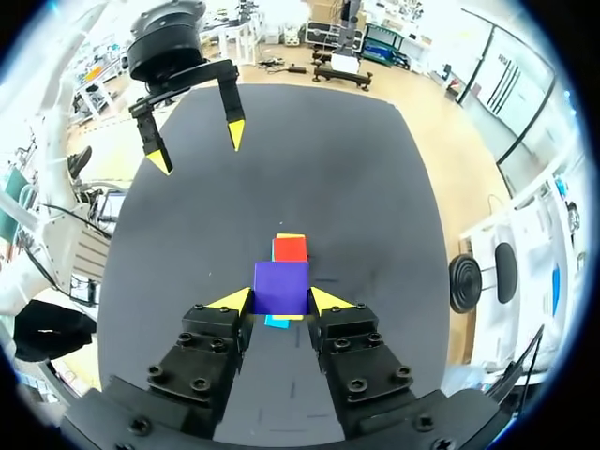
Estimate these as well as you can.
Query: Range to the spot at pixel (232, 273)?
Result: Roughly 28.0 centimeters from the viewpoint.
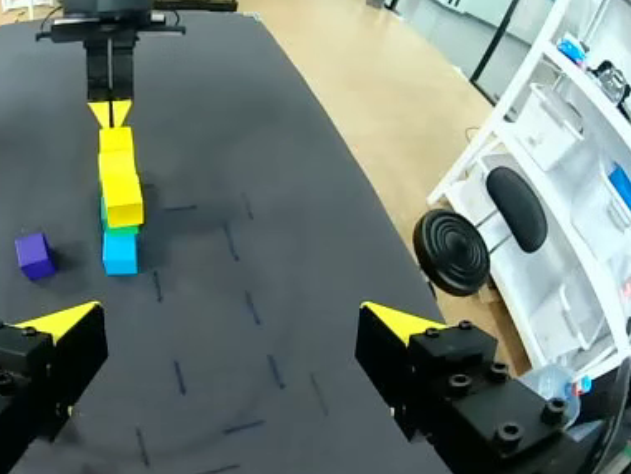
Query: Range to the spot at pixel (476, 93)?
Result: Roughly 294.2 centimeters from the viewpoint.
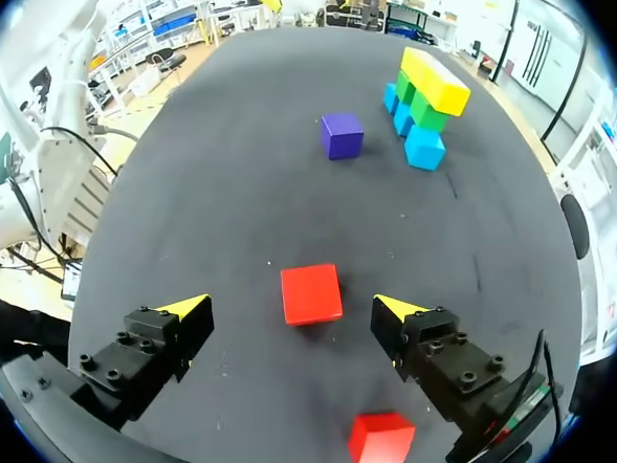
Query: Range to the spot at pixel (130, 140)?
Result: Roughly 136.8 centimeters from the viewpoint.
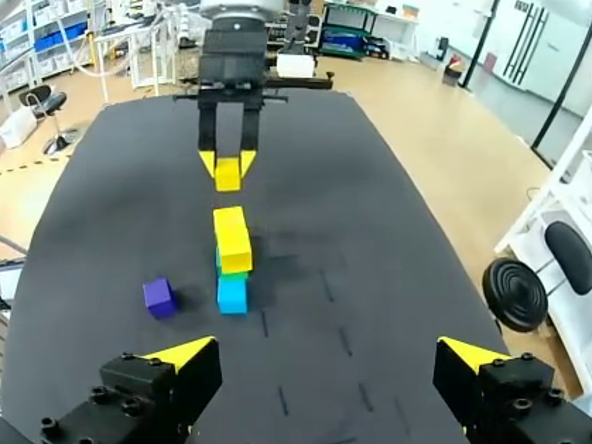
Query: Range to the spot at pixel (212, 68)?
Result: Roughly 24.9 centimeters from the viewpoint.
